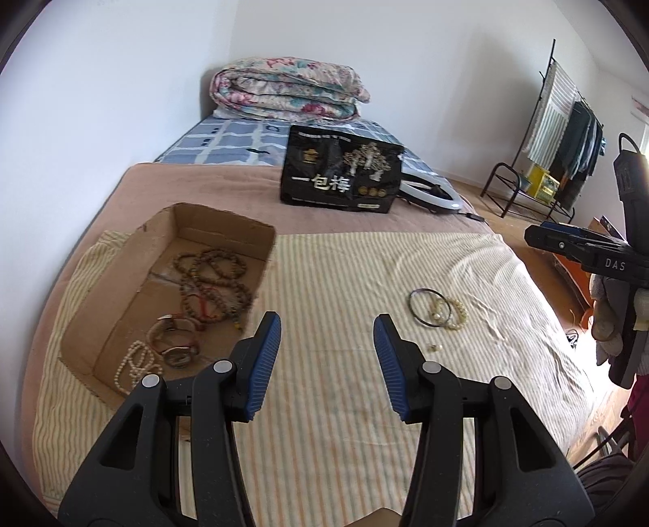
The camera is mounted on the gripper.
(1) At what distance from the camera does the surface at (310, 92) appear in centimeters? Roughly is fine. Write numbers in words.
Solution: Ninety-seven centimetres
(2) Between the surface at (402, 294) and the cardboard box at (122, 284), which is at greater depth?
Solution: The surface at (402, 294)
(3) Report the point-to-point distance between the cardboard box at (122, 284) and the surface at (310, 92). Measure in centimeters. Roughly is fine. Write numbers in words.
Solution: One hundred nine centimetres
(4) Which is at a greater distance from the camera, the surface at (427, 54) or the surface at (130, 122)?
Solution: The surface at (427, 54)
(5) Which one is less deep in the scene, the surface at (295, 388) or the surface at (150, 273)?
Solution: The surface at (295, 388)
